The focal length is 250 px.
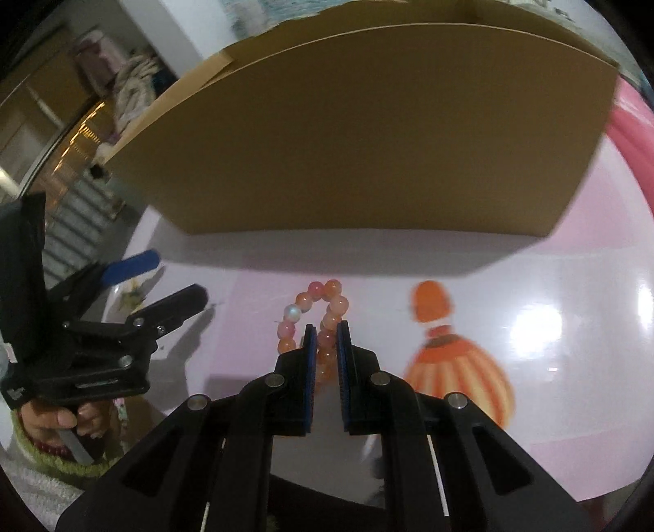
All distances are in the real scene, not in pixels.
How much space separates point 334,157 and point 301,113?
0.026m

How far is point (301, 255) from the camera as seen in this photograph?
0.524 ft

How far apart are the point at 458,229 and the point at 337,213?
0.072m

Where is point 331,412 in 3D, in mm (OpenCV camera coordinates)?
(4, 72, 113)

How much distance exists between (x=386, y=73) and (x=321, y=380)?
13.4 cm

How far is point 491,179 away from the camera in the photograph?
3.51 inches

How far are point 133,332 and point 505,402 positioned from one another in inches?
7.14

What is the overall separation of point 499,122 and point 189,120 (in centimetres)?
12.8

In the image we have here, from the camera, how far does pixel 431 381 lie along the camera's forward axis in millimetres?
103

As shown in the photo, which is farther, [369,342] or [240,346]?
[240,346]

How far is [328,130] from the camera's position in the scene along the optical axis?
0.291ft

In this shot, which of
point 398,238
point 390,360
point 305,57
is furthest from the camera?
point 398,238

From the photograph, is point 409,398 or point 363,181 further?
point 363,181

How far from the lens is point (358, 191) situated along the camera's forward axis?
0.123m

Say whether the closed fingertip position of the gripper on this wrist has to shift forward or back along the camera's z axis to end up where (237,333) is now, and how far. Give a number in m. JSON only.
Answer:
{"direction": "forward", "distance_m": 0.023}

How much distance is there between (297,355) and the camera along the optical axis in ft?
0.314

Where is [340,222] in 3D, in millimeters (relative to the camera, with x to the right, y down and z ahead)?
(10, -30, 154)

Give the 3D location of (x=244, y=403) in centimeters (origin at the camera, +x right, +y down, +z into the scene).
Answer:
(-2.5, 4.1, 6.7)

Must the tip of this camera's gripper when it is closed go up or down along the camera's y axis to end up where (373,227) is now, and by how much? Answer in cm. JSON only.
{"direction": "up", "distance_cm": 6.2}

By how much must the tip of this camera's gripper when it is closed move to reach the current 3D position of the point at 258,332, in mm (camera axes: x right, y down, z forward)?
(-42, 1, 18)

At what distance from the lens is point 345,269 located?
0.144 metres

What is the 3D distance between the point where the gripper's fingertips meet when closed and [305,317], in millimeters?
19

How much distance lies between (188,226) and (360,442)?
0.213 meters

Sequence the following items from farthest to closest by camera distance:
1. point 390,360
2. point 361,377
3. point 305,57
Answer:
point 390,360
point 361,377
point 305,57

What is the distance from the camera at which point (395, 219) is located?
0.138 metres

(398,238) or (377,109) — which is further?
(398,238)

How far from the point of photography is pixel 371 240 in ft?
0.480
